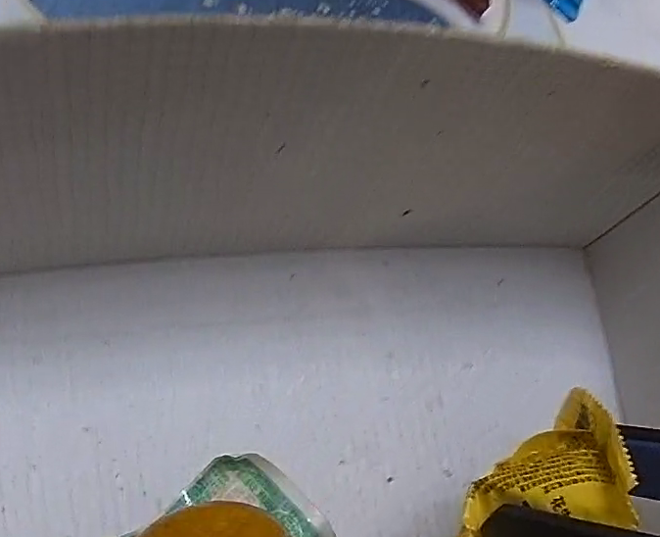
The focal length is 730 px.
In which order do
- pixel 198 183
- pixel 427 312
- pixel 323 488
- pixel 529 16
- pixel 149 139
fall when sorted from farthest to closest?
pixel 529 16 > pixel 427 312 > pixel 323 488 > pixel 198 183 > pixel 149 139

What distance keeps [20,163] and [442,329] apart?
15.4 centimetres

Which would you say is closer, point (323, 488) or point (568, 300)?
point (323, 488)

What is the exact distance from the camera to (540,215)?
25.8 centimetres

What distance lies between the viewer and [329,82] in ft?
0.562

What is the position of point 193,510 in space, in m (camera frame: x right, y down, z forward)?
(-0.028, 0.050, 0.144)

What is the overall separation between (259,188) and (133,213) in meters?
0.036

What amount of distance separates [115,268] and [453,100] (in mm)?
118

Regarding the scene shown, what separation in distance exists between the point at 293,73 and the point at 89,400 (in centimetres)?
11.7

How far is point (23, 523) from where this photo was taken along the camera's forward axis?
0.192m

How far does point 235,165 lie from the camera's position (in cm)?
19.5

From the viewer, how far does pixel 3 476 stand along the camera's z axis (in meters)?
0.195

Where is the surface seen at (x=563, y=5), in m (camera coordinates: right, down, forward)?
(0.125, -0.142, 0.358)

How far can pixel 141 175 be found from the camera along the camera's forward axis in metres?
0.188

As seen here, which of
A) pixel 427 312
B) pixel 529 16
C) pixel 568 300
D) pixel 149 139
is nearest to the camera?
pixel 149 139

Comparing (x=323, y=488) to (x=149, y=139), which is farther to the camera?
(x=323, y=488)

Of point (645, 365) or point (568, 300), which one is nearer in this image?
point (645, 365)

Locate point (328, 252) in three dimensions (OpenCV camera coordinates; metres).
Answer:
(0.000, -0.006, 0.256)

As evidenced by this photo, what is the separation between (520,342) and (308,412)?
88 mm

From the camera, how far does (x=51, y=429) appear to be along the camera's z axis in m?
0.205

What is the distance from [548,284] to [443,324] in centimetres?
5.4

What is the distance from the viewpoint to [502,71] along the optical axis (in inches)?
7.03

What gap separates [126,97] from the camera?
15.8cm
